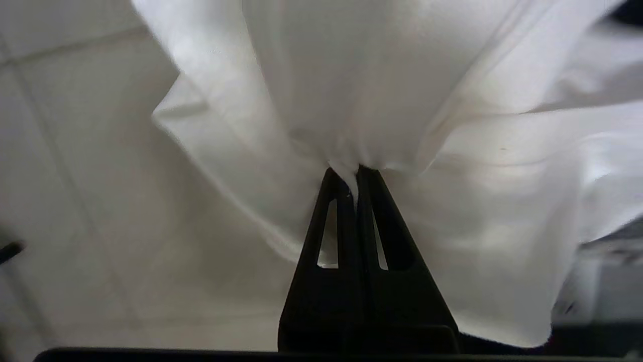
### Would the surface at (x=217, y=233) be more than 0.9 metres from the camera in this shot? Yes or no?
no

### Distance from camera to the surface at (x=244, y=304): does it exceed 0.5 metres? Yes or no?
yes

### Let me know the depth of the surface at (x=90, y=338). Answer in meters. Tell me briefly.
From the viewpoint of this photo, the surface at (x=90, y=338) is 0.820 metres away.

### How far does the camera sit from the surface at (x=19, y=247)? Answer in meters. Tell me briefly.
From where the picture was taken, the surface at (x=19, y=247) is about 0.721 metres away.

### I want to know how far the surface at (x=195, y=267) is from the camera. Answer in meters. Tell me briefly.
The z-distance from the camera to the surface at (x=195, y=267) is 0.692 metres.

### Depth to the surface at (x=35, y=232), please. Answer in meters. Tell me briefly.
The estimated depth of the surface at (x=35, y=232) from the camera is 0.699 metres.

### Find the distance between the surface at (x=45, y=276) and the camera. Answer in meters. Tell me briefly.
The camera sees the surface at (x=45, y=276) at a depth of 0.748 metres.

